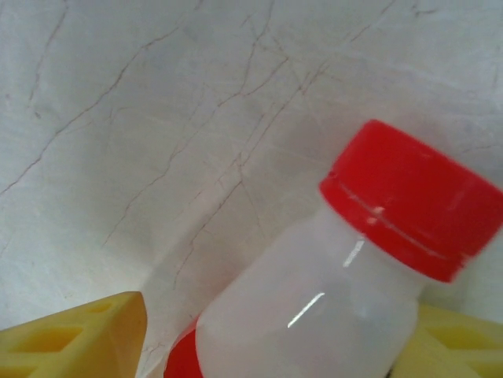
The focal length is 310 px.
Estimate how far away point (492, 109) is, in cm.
6.3
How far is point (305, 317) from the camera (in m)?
0.07
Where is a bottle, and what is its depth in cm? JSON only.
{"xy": [324, 306], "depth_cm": 6.7}
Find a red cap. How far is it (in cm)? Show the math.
Pixel: (420, 205)
Endpoints: (381, 248), (443, 155)
Apparent size = sqrt((443 - 381)^2 + (248 - 155)^2) = 112 px
Actual size: about 2.1 cm
Depth = focal length * actual size / apparent size = 310 * 2.1 / 112 = 5.8 cm
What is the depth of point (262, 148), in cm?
8.0
